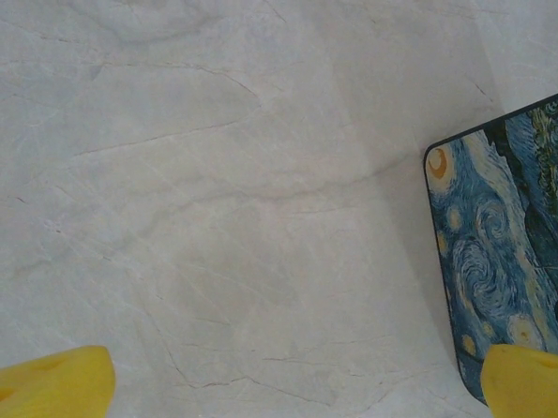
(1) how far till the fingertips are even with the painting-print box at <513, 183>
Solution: 10.2 cm
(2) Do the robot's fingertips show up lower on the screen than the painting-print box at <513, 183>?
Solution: yes
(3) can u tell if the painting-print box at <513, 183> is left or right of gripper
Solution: right
